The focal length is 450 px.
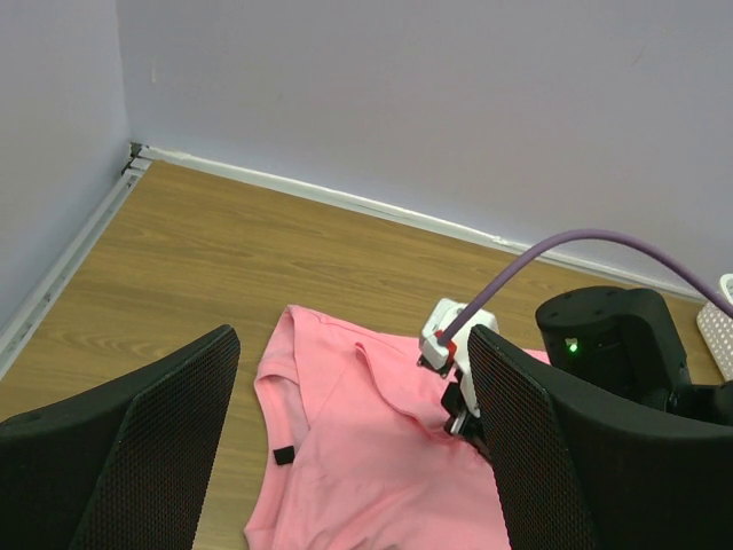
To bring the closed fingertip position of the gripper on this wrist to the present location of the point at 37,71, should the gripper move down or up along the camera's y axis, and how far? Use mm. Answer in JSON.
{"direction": "up", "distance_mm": 217}

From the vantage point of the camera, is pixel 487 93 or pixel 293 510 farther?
pixel 487 93

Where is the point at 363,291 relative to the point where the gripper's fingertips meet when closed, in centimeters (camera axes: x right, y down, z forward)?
(-0.3, -0.3, 45.1)

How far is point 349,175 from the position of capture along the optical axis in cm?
71.9

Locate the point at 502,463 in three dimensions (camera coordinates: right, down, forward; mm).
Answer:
(35, 48, 117)

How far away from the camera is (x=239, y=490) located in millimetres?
392

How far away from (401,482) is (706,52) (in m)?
0.648

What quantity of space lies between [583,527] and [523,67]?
634mm

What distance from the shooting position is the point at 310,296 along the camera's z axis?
0.566 m

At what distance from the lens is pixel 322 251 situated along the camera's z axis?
62.9 centimetres

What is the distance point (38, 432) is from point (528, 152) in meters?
0.715

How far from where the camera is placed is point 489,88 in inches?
24.13

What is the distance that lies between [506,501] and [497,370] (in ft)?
0.108

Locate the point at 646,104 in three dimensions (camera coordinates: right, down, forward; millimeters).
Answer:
(388, -247, 621)

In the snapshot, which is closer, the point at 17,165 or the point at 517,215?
the point at 17,165

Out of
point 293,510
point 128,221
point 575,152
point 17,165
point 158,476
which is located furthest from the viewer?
point 575,152

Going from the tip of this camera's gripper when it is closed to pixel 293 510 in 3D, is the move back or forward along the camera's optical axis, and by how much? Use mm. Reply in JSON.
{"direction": "forward", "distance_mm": 239}

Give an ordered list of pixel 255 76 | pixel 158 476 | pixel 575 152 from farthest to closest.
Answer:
pixel 575 152, pixel 255 76, pixel 158 476

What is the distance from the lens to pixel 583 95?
2.018ft

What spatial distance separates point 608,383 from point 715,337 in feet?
2.071

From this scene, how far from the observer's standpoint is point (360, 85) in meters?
0.616

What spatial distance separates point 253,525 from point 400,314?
30.5cm

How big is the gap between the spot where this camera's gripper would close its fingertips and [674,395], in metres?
0.216

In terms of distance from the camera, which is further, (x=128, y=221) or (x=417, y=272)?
(x=417, y=272)

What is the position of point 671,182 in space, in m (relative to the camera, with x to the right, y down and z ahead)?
(0.483, -0.158, 0.710)

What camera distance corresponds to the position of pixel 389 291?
0.615 metres

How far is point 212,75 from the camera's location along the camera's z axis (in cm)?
61.3
